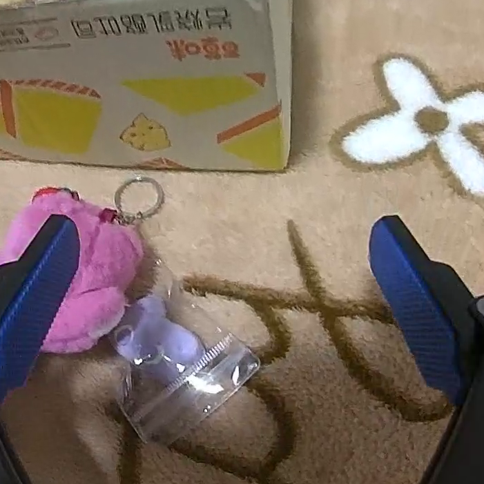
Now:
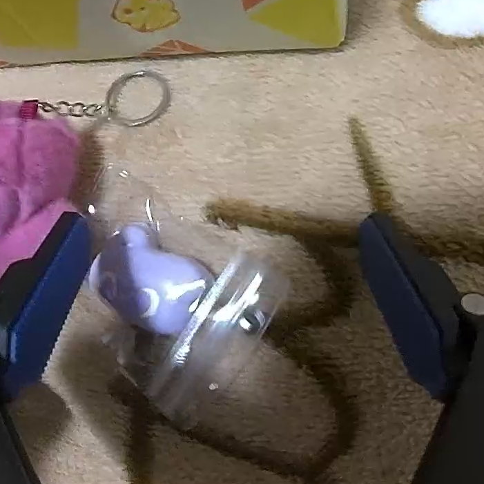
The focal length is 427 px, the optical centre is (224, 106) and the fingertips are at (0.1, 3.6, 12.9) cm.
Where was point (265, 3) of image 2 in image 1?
[232, 139]
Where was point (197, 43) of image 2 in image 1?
[179, 161]
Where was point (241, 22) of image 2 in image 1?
[214, 150]
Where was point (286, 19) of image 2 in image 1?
[246, 150]
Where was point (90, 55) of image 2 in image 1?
[94, 161]
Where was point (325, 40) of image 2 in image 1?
[273, 165]
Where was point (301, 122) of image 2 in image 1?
[253, 223]
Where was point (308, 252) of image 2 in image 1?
[255, 312]
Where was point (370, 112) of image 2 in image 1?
[303, 217]
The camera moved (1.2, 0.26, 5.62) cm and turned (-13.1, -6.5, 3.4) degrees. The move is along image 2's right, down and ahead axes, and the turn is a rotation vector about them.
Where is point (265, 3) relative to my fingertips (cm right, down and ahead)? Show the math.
Same point in image 1: (232, 139)
Lens distortion: small
Without the rotation = (232, 139) rotated by (13.1, 6.5, -3.4) degrees = (280, 39)
Shift in y = 39 - 3 = 36 px
Pixels from centre = 39 - 106 = -67 px
Depth = (focal length * move down - pixels from centre * move ahead) / shift = (427 * 0.26 - (-67) * 5.62) / 36 = (111.02 - (-376.54)) / 36 = 487.56 / 36 = 13.5 cm
Right of the camera = (x - centre x) * depth / focal length = (265 - 224) * 13.5 / 427 = 1.3 cm
Down from the camera = (y - centre y) * depth / focal length = (3 - 106) * 13.5 / 427 = -3.3 cm
Offset = (right, down, depth) - fingertips = (1.3, -3.3, 13.5) - (0.1, 3.6, 12.9) = (1.2, -6.9, 0.6) cm
Between the fingers? no
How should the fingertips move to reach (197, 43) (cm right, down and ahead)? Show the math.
Same point in image 1: (179, 161)
Lens distortion: small
Without the rotation = (179, 161) rotated by (13.1, 6.5, -3.4) degrees = (228, 64)
Shift in x = 228 - 197 = 31 px
Pixels from centre = 228 - 224 = 4 px
Depth = (focal length * move right - pixels from centre * move ahead) / shift = (427 * 1.2 - 4 * 5.62) / 31 = (512.4 - 22.48) / 31 = 489.92 / 31 = 15.8 cm
Right of the camera = (x - centre x) * depth / focal length = (197 - 224) * 15.8 / 427 = -1.0 cm
Down from the camera = (y - centre y) * depth / focal length = (43 - 106) * 15.8 / 427 = -2.3 cm
Offset = (right, down, depth) - fingertips = (-1.0, -2.3, 15.8) - (0.1, 3.6, 12.9) = (-1.1, -5.9, 2.9) cm
Between the fingers? no
